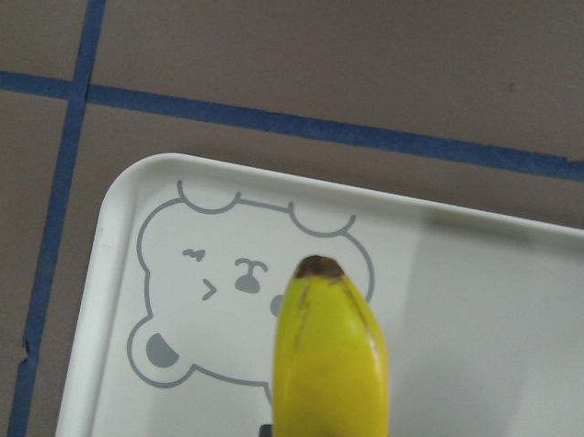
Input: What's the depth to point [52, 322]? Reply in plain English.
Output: Along the camera's viewing axis, point [52, 322] is 0.213 m out.
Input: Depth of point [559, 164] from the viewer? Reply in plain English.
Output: The depth of point [559, 164] is 0.187 m.
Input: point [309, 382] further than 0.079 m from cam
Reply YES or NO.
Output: YES
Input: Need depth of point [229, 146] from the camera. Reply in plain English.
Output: Point [229, 146] lies at roughly 0.206 m from the camera.
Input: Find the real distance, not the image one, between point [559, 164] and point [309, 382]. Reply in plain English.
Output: Measured in 3D, the distance from point [559, 164] to point [309, 382] is 0.148 m.
